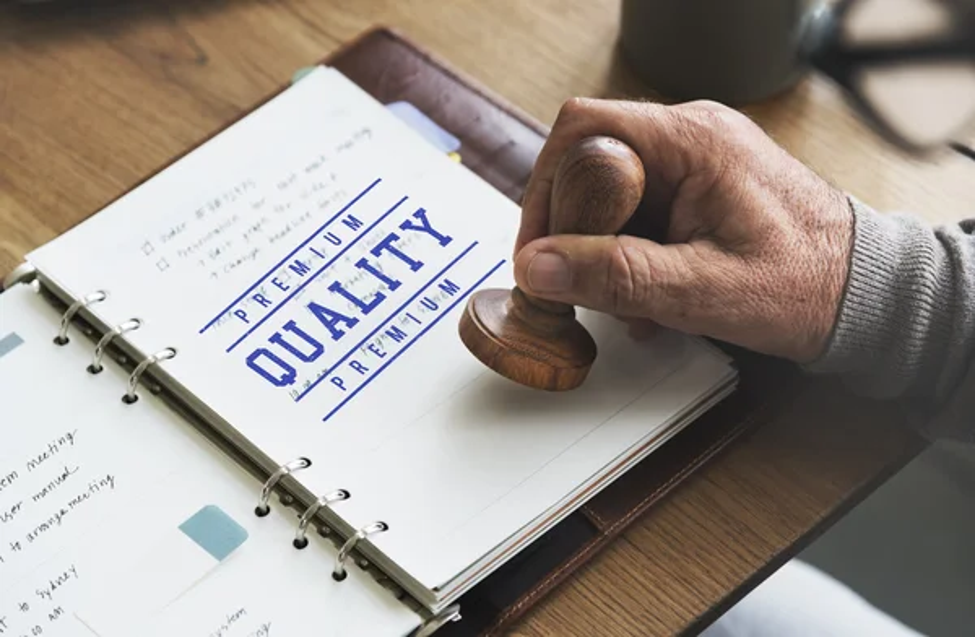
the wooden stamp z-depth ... 27 in.
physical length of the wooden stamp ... 3 in.
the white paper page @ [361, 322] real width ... 5 in.
